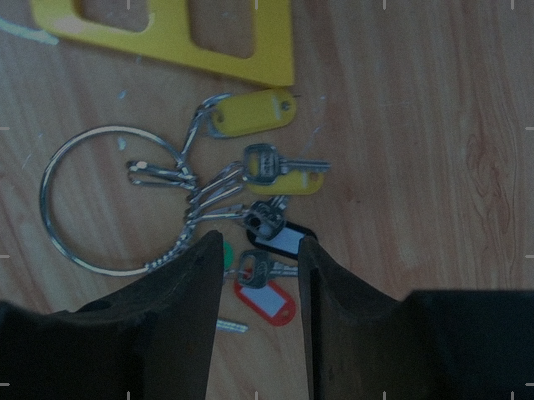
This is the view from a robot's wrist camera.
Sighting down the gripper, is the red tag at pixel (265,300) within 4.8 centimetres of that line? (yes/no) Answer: No
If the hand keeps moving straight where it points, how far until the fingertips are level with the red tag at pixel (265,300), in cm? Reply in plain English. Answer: Around 1.6 centimetres to go.
